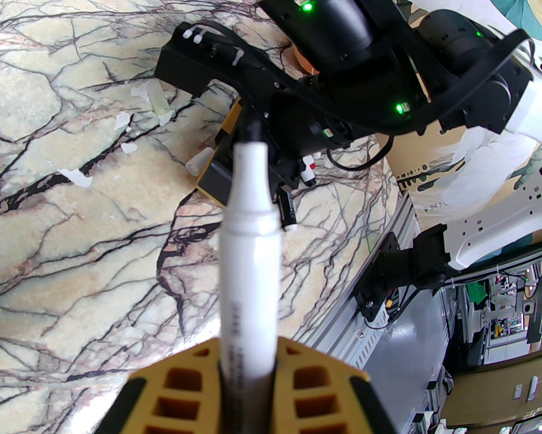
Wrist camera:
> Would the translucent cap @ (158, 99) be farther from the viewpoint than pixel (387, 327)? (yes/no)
No
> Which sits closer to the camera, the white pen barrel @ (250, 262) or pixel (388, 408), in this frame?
The white pen barrel @ (250, 262)
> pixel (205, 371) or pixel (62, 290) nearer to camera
Pixel (205, 371)
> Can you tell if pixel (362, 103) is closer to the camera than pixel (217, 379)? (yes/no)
No
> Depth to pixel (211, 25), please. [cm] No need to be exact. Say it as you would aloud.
Seventeen centimetres
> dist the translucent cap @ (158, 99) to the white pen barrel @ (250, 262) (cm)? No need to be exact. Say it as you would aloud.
Twenty-five centimetres
